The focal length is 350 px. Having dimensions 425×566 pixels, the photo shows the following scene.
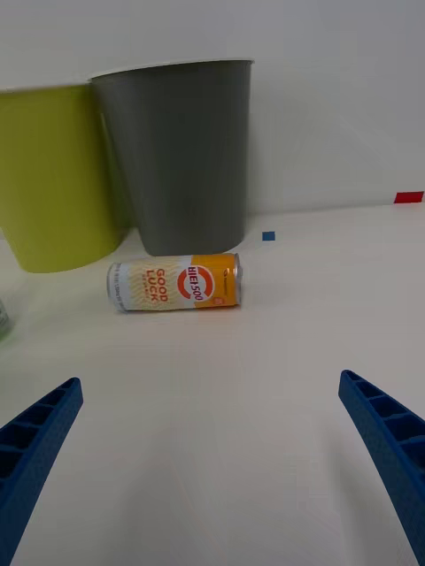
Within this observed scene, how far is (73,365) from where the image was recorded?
0.304 m

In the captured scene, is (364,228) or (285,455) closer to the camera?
(285,455)

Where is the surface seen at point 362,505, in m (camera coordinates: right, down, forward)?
(0.078, 0.114, 0.177)

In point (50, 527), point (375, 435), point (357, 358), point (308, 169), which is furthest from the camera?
point (308, 169)

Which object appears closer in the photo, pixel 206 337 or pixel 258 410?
pixel 258 410

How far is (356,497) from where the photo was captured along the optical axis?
18.1 centimetres

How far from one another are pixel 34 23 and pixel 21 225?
0.286 m

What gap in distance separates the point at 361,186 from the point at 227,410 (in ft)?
1.572

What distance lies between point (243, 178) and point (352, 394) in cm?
39.0

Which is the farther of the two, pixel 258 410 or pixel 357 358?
pixel 357 358

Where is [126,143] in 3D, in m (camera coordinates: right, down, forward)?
(-0.102, -0.168, 0.413)

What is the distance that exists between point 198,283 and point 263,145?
32.2cm

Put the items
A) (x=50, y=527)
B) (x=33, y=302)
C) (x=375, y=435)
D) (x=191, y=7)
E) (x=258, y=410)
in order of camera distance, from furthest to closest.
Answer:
(x=191, y=7)
(x=33, y=302)
(x=258, y=410)
(x=50, y=527)
(x=375, y=435)

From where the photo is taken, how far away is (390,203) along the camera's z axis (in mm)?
585

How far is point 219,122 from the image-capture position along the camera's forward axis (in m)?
0.398

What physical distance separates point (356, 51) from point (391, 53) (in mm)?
49

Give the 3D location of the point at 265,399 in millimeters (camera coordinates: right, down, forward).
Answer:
(38, 82, 247)

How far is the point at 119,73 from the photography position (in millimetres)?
357

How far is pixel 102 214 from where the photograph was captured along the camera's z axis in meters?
0.503

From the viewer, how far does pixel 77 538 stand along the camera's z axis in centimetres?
17.9

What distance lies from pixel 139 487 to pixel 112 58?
542mm

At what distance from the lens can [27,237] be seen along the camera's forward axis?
467mm

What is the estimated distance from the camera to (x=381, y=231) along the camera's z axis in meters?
0.490
